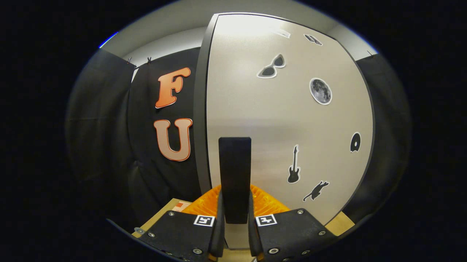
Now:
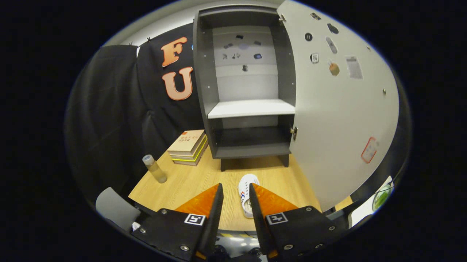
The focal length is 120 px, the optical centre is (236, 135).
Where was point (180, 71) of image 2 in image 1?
[176, 122]
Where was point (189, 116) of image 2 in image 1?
[186, 183]
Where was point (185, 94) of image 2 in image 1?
[180, 155]
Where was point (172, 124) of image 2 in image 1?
[165, 183]
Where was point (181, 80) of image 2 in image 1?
[177, 135]
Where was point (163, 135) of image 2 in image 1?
[154, 192]
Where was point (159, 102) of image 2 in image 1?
[149, 152]
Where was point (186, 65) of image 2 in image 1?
[184, 114]
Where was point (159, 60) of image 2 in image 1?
[153, 96]
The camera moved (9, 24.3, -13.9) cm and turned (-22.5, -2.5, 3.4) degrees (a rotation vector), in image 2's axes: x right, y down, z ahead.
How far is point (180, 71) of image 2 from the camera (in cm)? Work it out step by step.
Same point in image 1: (176, 122)
Lens distortion: too large to triangulate
Depth by eye: about 68.2 cm
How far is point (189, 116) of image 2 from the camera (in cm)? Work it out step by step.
Same point in image 1: (186, 183)
Lens distortion: too large to triangulate
Depth by eye: about 87.6 cm
